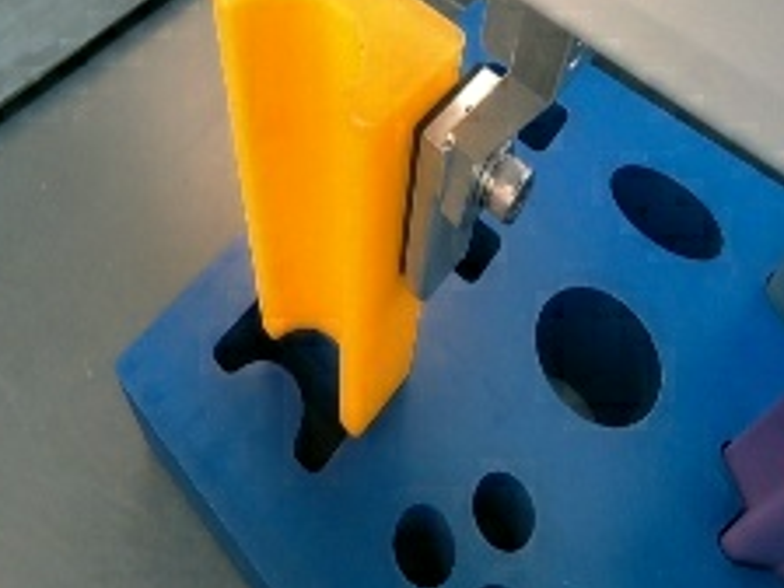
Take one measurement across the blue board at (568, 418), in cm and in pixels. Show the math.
Real size ≈ 19.8 cm
Edge pixels: (251, 577), (773, 316)
Apparent size = √((773 - 251)² + (577 - 316)²) = 584 px
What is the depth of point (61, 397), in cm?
23.7
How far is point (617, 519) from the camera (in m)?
0.166
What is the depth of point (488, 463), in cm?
17.3
